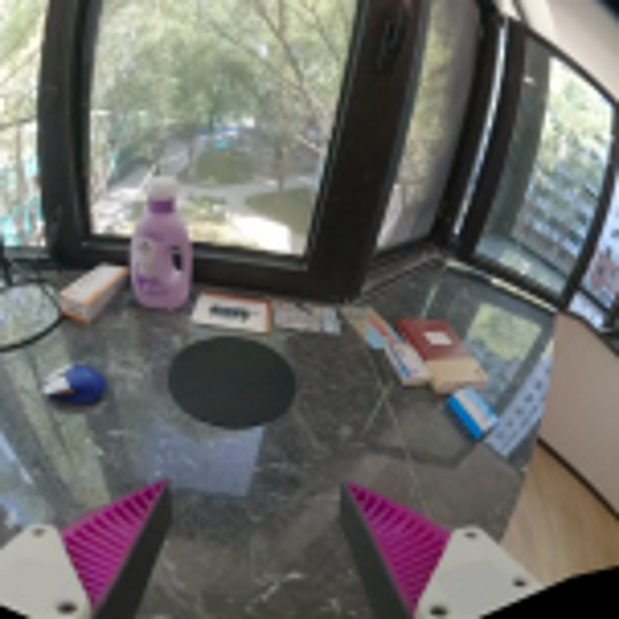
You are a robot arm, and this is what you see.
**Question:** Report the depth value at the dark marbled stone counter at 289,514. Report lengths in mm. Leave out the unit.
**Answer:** 414

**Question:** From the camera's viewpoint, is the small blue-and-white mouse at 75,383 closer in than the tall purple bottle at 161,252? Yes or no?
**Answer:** yes

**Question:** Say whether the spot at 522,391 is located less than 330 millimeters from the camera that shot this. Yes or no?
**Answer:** no

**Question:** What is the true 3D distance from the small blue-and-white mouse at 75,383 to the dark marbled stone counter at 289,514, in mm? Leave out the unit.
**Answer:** 371

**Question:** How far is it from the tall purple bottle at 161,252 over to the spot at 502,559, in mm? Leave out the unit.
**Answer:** 685

